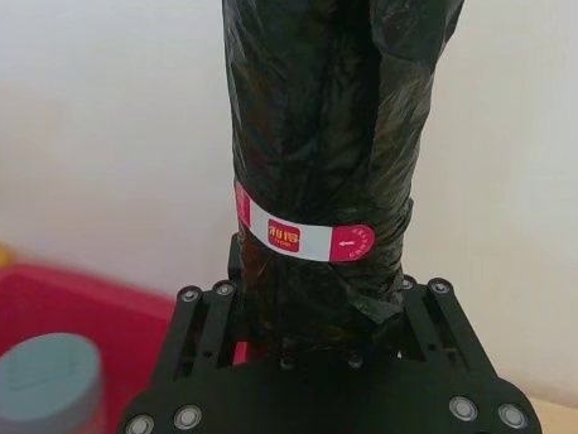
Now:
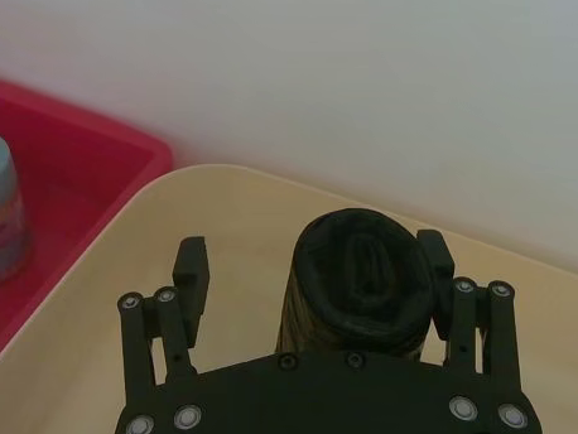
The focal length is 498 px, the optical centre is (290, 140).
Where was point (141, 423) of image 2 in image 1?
on the gripper
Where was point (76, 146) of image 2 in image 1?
[153, 339]
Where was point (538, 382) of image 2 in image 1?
out of view
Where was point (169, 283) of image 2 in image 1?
out of view
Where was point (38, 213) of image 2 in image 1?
[110, 420]
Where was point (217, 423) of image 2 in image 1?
on the gripper
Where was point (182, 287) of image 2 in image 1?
on the gripper
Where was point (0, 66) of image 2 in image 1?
[72, 257]
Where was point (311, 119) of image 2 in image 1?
hidden
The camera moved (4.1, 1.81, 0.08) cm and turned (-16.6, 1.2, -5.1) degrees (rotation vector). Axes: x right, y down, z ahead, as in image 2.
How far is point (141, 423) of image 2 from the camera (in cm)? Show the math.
In image 1: it moves with the camera, so can't triangulate
Estimated depth ~ 9.6 cm
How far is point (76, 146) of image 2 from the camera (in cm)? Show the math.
In image 1: (153, 339)
Lens distortion: small
With the camera's turn undone = (153, 339) rotated by (16.6, -1.2, 5.1) degrees = (141, 174)
Shift in x = 141 - 76 = 65 px
Pixels from centre = 141 - 290 = -149 px
Depth = (focal length * move right - pixels from centre * move ahead) / shift = (498 * 4.1 - (-149) * 0.08) / 65 = (2041.8 - (-11.92)) / 65 = 2053.72 / 65 = 31.6 cm
